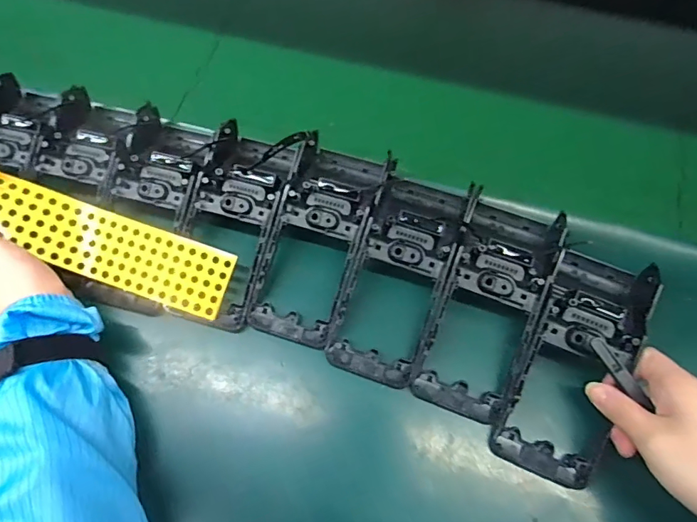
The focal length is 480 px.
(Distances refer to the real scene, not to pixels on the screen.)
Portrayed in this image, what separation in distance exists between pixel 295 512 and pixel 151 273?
0.220 m

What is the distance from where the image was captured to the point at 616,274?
40.1 centimetres

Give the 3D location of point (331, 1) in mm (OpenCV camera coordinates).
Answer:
(-24, -362, 668)

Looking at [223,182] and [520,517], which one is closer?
[520,517]

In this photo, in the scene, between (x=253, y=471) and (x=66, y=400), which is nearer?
(x=66, y=400)

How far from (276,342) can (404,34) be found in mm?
487

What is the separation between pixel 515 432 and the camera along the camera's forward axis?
1.174 feet

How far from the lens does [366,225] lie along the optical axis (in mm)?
388

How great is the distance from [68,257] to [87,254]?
0.014 metres

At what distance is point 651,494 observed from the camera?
13.02 inches

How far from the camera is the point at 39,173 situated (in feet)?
1.359

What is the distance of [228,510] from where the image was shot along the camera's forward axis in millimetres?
352

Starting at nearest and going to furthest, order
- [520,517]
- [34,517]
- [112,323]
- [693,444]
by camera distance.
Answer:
[34,517] → [693,444] → [520,517] → [112,323]

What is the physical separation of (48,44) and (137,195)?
36.9 centimetres

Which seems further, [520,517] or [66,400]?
[520,517]

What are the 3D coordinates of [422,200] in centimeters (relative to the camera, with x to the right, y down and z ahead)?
(6.7, -5.5, 43.7)

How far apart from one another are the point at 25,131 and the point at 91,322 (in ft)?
0.713

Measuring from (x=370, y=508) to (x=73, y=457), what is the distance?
0.208 metres

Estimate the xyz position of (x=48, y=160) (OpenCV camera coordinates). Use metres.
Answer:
(-0.265, -0.089, 0.420)

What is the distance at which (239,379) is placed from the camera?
38.4 centimetres

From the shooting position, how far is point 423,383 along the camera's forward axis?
374mm

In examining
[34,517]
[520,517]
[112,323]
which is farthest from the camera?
[112,323]

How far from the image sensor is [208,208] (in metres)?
0.403
